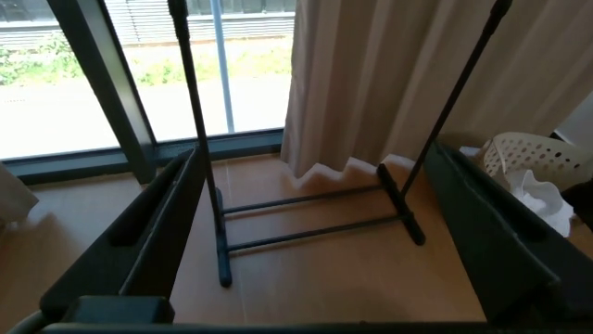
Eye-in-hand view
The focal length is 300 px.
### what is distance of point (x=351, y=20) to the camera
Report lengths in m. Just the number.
0.902

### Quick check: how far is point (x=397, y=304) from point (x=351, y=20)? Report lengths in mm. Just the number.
941

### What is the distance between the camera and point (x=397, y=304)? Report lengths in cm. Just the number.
103.5

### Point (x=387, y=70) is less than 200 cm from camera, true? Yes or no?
Yes

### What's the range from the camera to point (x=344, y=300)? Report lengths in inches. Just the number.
41.1

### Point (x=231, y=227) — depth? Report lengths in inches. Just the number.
48.8

